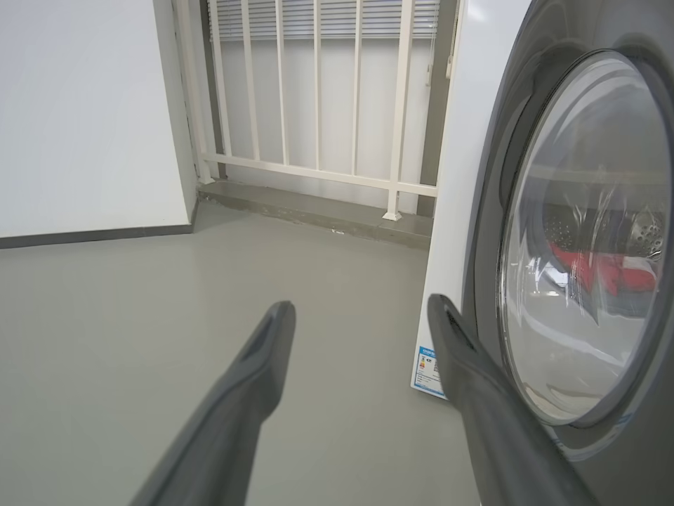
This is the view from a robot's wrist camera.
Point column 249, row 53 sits 1.226 m from the camera.
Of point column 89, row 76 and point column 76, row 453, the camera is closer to point column 76, row 453.
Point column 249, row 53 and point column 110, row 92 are 0.460 m apart.
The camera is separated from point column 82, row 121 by 1.106 m.
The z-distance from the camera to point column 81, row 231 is 1.233 m.
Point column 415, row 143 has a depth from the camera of 1.113 m.
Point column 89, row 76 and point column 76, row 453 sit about 1.039 m from each other.
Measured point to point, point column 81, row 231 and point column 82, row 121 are 0.367 m apart.
